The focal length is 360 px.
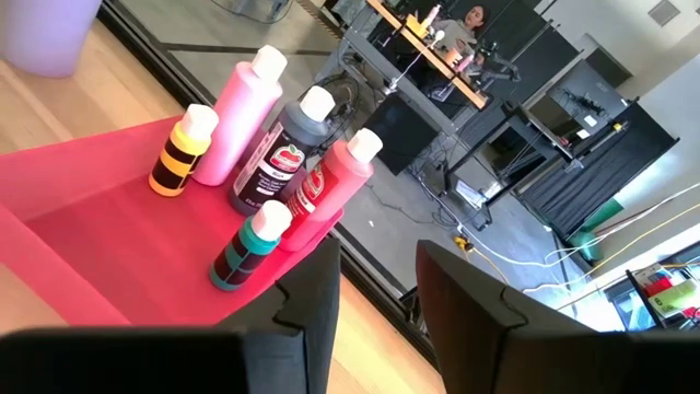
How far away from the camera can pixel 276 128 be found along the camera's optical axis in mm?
344

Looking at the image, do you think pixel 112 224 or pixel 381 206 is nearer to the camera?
pixel 112 224

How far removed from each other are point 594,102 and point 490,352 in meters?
3.197

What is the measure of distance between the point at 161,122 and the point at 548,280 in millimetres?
3822

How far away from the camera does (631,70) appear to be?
4.337 m

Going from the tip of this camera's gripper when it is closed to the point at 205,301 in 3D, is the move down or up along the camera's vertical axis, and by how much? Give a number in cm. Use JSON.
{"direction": "down", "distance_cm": 7.5}

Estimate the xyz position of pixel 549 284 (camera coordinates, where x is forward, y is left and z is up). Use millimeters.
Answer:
(3345, -1907, -851)

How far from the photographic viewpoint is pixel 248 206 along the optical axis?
0.392 meters

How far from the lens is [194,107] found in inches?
12.21

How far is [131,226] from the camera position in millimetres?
312

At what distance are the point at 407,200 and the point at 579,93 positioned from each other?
151.8 centimetres

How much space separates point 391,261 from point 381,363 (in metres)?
1.685

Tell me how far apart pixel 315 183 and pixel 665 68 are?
17.855 feet

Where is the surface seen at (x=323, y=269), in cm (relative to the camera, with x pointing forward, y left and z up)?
(8.3, 0.6, -1.8)

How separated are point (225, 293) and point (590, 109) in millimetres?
3106

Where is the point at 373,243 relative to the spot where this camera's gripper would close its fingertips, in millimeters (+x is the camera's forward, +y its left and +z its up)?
(1941, -133, -265)

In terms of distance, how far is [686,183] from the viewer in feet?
13.524

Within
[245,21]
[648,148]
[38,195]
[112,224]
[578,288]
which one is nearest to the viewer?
[38,195]

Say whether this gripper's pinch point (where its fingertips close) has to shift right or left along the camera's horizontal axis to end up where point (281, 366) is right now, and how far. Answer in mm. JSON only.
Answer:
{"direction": "left", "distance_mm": 20}

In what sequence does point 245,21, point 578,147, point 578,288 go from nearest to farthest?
point 578,147 < point 245,21 < point 578,288

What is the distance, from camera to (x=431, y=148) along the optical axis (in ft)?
9.240

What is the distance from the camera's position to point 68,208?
0.944 ft

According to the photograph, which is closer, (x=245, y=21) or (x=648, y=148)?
(x=245, y=21)

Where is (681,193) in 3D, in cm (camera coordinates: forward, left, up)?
(411.8, -389.9, 1.1)

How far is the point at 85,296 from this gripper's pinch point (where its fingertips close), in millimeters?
192

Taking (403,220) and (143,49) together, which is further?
(403,220)

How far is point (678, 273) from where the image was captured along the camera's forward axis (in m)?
1.883
